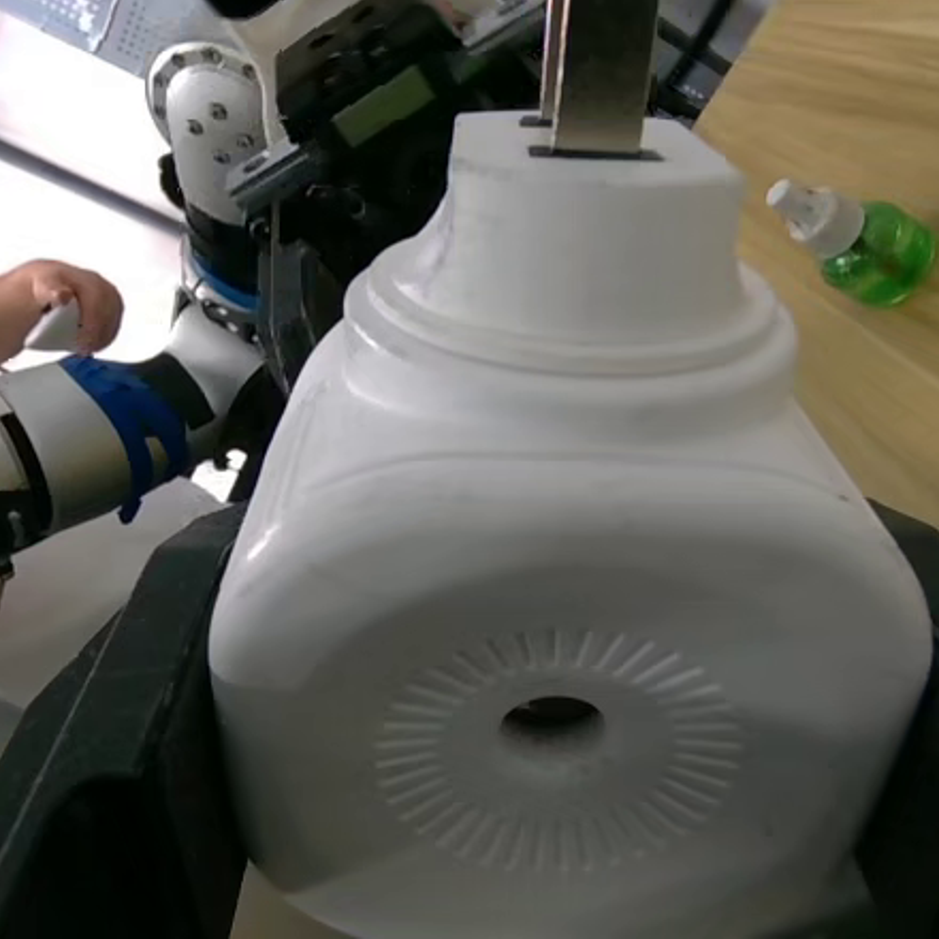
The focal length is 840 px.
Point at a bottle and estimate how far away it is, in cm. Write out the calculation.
Position in the image: (871, 246)
Endpoints: (824, 279), (864, 204)
Apparent span = sqrt((864 - 824)^2 + (279 - 204)^2) = 85 px
Actual span ≈ 3.9 cm
Distance = focal length * actual span / apparent span = 840 * 3.9 / 85 = 38.5 cm
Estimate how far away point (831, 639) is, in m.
0.062
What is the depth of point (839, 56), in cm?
52.1
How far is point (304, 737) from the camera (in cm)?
6.5
